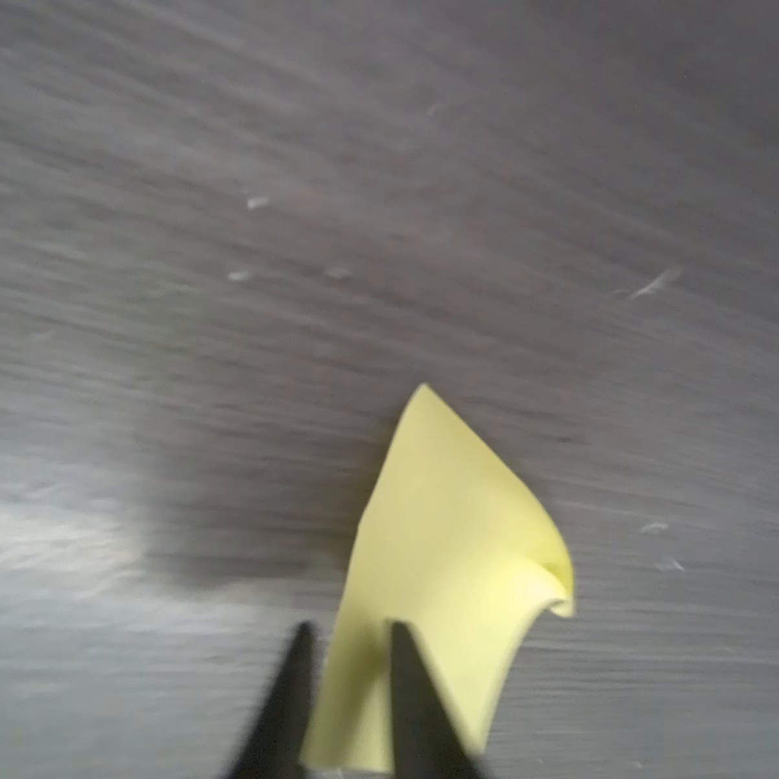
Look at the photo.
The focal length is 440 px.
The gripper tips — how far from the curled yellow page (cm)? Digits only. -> 3.1
